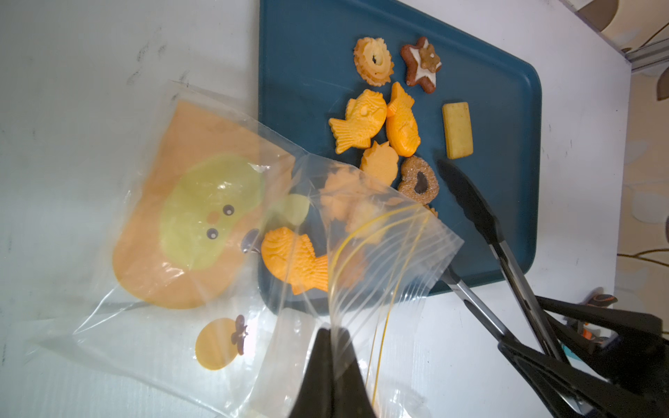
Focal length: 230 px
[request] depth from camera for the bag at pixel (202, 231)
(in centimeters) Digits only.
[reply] 15.6
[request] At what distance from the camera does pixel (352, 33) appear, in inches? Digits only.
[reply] 8.3
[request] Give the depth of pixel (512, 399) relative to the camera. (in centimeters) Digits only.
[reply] 33.9
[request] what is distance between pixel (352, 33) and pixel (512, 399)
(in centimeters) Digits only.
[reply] 49.2
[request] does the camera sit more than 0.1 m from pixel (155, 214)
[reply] Yep.
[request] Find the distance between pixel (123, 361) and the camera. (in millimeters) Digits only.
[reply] 154
